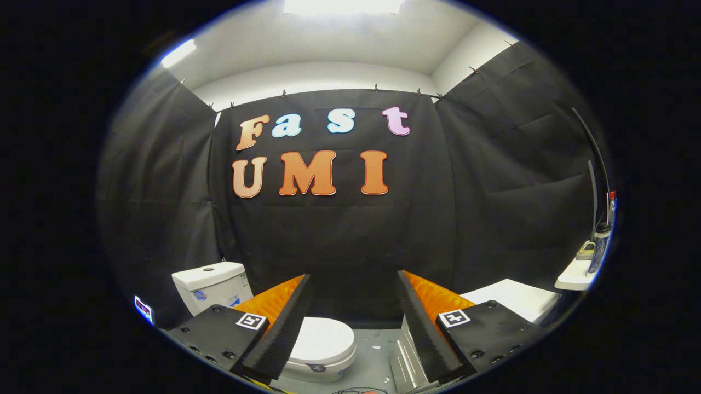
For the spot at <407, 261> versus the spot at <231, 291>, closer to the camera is the spot at <231, 291>.
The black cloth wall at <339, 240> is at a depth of 1.20 m.
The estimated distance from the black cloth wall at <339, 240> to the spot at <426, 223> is 0.63 m.
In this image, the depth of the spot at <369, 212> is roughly 1.21 m.
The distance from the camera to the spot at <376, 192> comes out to 1.22 m.
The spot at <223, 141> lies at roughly 1.31 m from the camera.
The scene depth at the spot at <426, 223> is 1.18 m.
